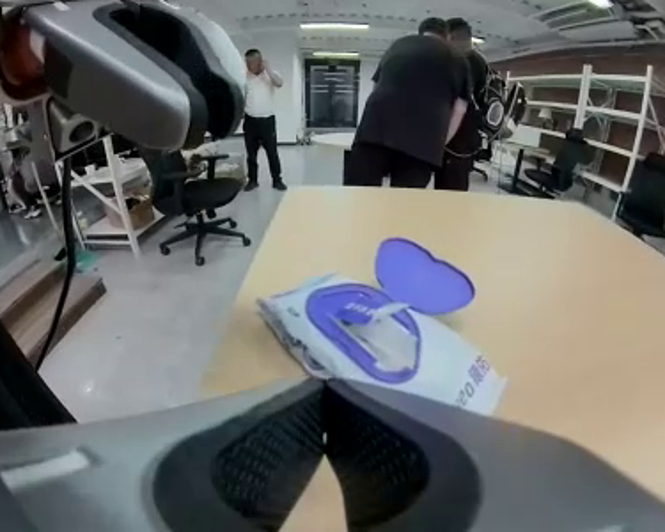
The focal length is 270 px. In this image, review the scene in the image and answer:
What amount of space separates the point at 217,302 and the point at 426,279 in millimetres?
1446

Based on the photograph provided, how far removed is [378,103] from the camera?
1.252 metres

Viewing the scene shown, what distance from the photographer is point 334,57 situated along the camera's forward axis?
4.560 metres

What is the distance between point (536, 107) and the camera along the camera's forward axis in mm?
3485

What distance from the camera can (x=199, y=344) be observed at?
47.97 inches

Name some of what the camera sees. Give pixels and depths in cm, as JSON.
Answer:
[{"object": "pale strip", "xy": [375, 314], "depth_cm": 23.3}]

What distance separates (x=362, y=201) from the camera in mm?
639

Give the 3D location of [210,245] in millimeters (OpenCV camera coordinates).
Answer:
(-979, -155, 2012)

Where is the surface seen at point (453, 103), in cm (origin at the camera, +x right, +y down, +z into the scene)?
(65.7, -86.6, 122.0)

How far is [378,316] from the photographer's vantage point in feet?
0.763

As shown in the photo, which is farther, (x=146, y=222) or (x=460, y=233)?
(x=146, y=222)

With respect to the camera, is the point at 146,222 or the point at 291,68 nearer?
the point at 146,222

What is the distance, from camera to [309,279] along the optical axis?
0.364 m

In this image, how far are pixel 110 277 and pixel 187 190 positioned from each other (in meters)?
0.845

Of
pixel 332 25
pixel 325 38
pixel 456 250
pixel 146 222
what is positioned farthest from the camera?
pixel 325 38

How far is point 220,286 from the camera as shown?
160.2cm

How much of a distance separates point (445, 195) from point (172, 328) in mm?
1408

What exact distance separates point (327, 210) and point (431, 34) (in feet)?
4.773
